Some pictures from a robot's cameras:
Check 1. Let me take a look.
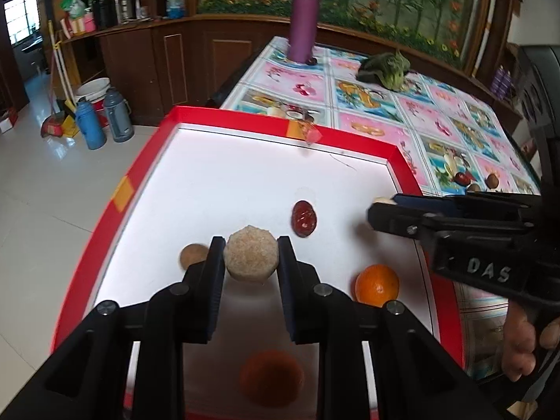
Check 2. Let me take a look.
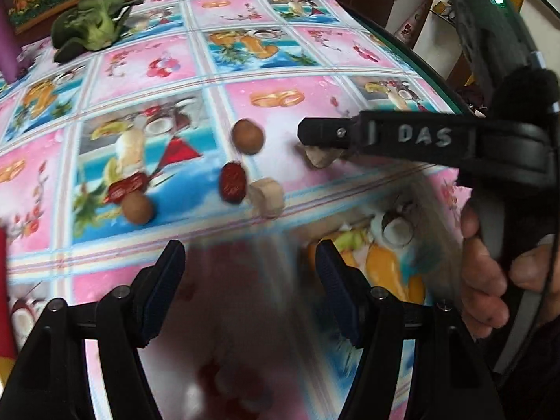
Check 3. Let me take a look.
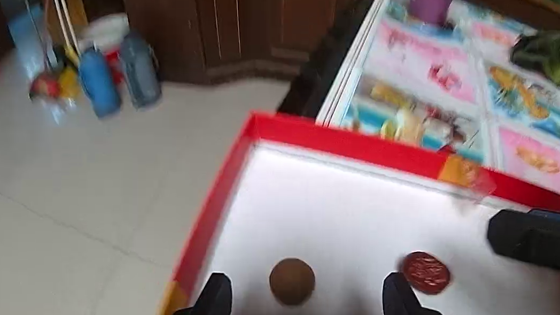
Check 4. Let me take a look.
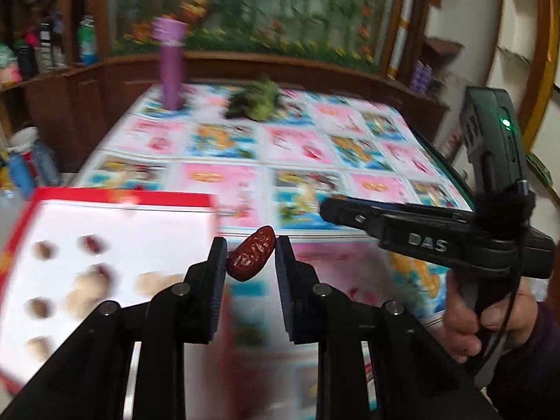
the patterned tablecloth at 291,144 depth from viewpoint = 45.1 centimeters.
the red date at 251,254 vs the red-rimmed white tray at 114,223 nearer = The red date.
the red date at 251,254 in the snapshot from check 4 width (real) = 1.6 centimeters.
